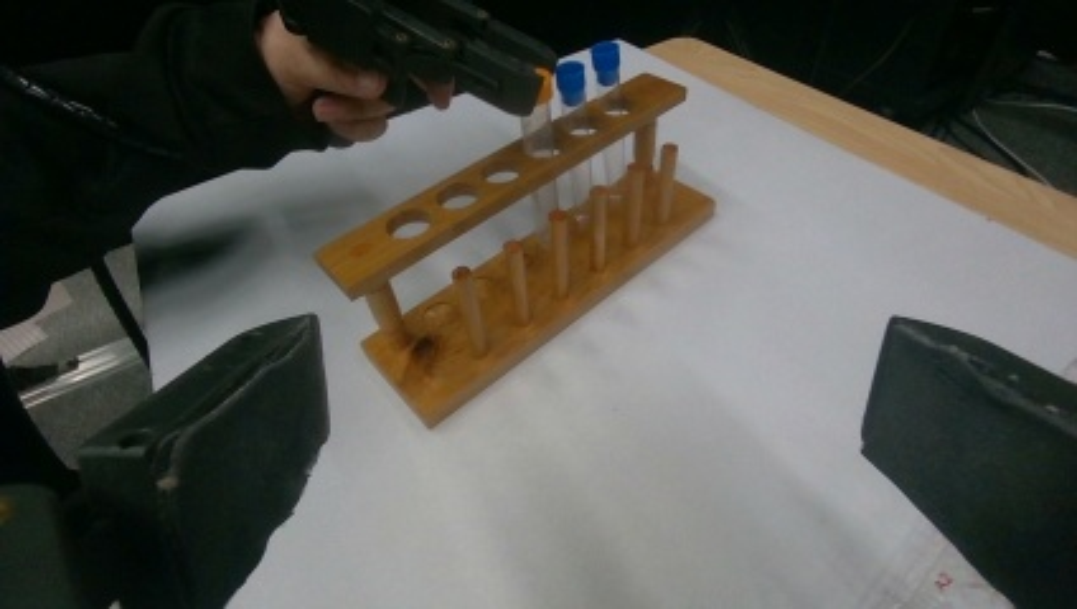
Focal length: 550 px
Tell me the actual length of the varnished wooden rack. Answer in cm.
20.7 centimeters.

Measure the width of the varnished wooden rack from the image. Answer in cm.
10.4 centimeters.

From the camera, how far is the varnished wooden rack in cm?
30.4 centimeters.

